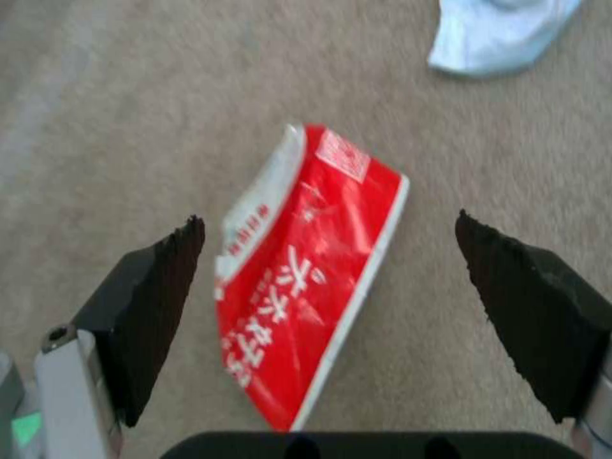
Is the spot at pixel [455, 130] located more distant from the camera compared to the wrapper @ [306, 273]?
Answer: yes
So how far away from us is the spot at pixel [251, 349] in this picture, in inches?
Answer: about 7.9 inches
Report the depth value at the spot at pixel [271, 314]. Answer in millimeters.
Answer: about 204 millimeters
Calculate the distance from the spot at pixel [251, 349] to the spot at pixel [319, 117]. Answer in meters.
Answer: about 0.166 meters
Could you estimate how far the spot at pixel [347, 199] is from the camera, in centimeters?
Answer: about 22.1 centimeters
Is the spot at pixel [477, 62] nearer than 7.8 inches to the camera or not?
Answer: no
